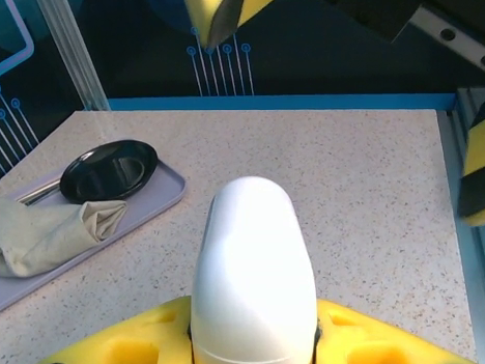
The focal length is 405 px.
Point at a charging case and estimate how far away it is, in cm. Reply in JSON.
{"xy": [252, 270], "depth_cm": 6.3}
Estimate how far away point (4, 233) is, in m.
0.50
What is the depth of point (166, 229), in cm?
52.2
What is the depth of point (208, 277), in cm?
6.4
